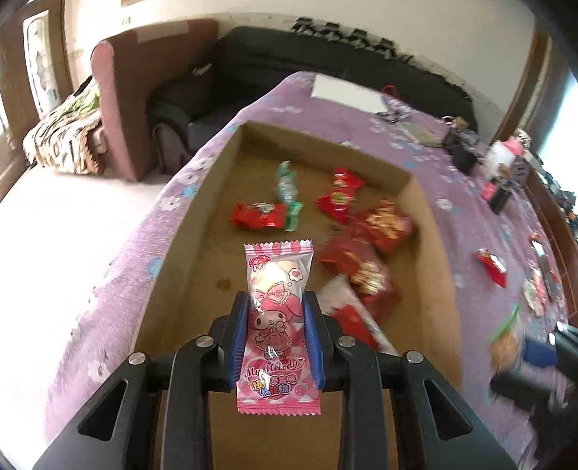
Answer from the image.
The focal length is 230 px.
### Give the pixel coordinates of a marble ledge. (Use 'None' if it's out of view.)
None

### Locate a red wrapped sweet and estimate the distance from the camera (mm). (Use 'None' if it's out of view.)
(258, 216), 172 mm

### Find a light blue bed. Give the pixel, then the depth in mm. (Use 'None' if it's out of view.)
None

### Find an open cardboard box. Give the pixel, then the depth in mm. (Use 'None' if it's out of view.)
(440, 263), 171 mm

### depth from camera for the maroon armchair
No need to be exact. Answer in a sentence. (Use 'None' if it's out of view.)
Seen from the camera, the maroon armchair lies at a depth of 791 mm.

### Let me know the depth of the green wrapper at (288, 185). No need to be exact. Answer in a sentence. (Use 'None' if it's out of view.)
From where the picture was taken, the green wrapper at (288, 185) is about 193 mm away.

